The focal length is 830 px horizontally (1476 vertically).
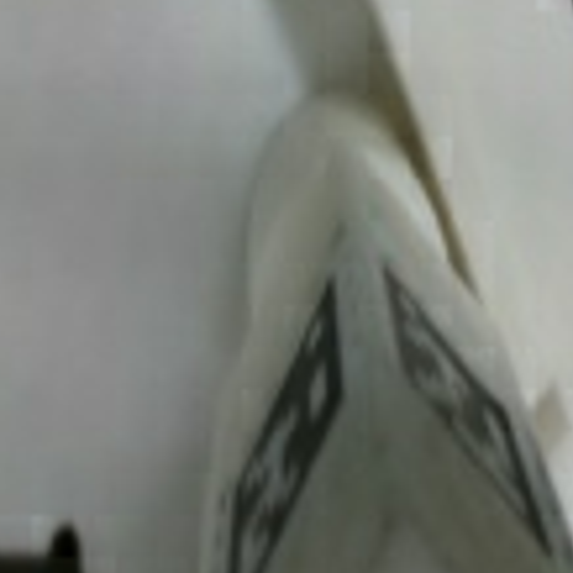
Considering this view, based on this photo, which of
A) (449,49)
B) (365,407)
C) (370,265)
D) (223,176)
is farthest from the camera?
(223,176)

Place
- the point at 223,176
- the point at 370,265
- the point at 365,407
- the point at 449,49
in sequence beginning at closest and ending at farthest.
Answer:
the point at 365,407, the point at 370,265, the point at 449,49, the point at 223,176

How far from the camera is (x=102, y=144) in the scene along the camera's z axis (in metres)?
0.156

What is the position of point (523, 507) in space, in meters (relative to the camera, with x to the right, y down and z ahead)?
(0.025, 0.013, 0.087)

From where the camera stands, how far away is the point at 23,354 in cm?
16.2

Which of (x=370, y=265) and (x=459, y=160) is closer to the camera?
(x=370, y=265)

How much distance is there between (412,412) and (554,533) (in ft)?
0.072

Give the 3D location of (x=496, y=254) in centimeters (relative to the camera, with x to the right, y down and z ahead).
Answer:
(3.5, -0.3, 13.5)

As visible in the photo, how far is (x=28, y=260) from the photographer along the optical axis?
0.159 m

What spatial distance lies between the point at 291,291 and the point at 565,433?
0.188 ft

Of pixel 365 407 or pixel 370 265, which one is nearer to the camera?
pixel 365 407

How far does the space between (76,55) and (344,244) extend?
0.070 m

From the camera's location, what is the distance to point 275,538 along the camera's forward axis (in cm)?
8.5

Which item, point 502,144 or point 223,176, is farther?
point 223,176

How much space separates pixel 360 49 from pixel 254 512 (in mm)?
73

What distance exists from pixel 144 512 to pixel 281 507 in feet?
0.288

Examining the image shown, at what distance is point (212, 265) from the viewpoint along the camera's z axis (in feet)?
0.527

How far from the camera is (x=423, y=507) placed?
0.066 metres

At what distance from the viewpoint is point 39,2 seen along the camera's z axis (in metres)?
0.150

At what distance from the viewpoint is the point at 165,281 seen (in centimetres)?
16.1

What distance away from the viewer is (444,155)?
13.1cm

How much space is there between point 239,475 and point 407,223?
1.40 inches

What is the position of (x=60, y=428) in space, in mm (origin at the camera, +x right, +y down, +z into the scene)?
(-42, 15, 165)
